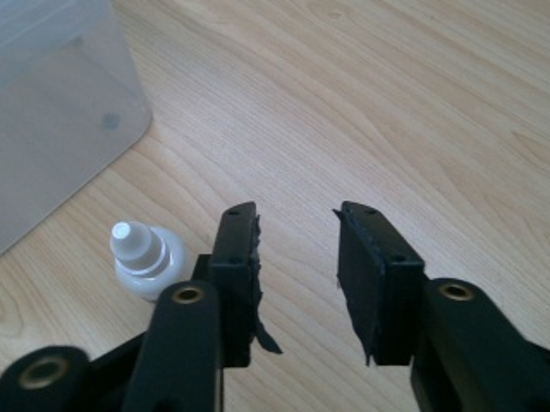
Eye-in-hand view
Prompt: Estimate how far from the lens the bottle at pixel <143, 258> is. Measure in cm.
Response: 13.8 centimetres

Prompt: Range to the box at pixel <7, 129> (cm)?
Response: 15.9 centimetres

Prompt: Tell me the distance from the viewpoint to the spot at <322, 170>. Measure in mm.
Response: 235 millimetres

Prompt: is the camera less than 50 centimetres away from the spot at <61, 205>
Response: yes

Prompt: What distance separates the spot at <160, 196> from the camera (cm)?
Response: 22.4 centimetres

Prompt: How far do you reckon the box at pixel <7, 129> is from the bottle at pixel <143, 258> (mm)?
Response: 88 millimetres

